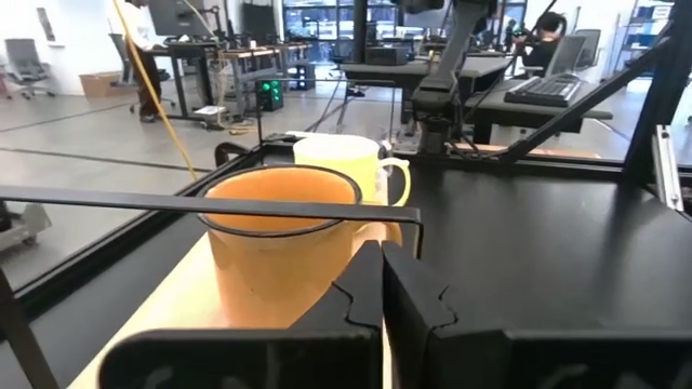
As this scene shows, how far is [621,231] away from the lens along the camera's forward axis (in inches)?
18.58

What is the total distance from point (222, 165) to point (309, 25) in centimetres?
459.2

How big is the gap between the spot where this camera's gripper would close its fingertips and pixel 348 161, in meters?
0.211

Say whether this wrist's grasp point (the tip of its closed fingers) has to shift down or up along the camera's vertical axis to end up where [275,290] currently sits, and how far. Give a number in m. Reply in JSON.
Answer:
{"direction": "down", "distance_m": 0.039}

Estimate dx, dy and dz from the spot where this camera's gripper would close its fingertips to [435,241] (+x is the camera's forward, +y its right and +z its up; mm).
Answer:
(347, 103, -38)

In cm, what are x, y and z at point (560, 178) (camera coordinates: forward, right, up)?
(64.1, 39.1, 3.5)

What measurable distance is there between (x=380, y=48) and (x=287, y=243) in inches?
41.37

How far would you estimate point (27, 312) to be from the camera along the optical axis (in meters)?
0.329

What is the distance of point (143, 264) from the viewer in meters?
0.406

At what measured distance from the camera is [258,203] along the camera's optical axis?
0.140 m

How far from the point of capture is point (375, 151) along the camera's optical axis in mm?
334

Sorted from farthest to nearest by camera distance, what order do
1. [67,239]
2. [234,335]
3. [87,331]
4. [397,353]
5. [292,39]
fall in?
[292,39] > [67,239] > [87,331] > [397,353] > [234,335]

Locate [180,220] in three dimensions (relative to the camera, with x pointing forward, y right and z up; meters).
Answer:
(0.499, -0.241, -0.033)

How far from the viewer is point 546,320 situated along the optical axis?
33.2 centimetres

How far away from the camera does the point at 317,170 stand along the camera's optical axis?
10.88 inches

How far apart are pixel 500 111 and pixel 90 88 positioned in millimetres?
6208

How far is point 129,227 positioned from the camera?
0.450 m

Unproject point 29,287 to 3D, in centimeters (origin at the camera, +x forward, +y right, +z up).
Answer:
(34.3, -31.6, -8.9)

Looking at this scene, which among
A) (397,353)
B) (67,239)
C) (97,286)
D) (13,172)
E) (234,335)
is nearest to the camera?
(234,335)

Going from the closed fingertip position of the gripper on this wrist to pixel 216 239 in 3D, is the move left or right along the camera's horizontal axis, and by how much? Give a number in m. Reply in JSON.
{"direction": "left", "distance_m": 0.091}

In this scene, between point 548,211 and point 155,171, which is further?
point 155,171

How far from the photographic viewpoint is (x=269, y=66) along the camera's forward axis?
4.789 meters

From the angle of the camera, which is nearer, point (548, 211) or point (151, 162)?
point (548, 211)

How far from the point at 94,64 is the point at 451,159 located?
6.222 m

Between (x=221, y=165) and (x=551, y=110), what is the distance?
803 mm

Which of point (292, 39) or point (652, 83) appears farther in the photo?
point (292, 39)

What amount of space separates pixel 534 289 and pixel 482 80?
851 millimetres
